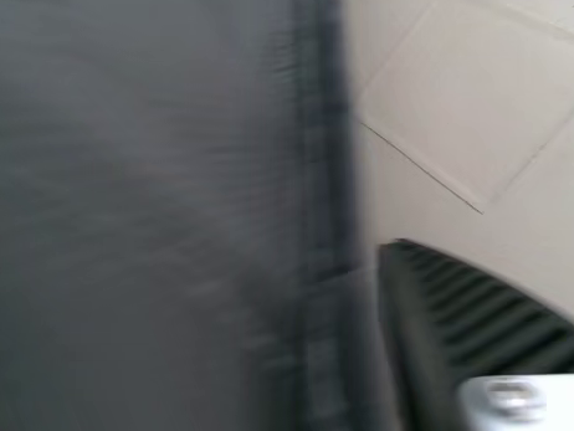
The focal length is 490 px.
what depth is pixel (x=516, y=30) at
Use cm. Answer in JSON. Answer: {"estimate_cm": 13.9}
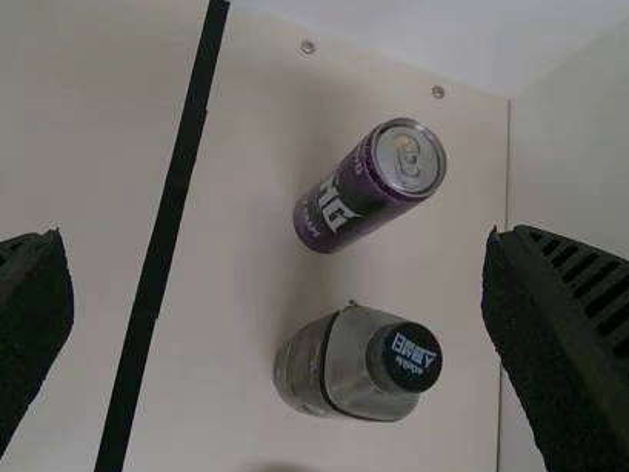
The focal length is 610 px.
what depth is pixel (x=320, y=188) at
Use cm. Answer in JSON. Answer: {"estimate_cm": 45.3}
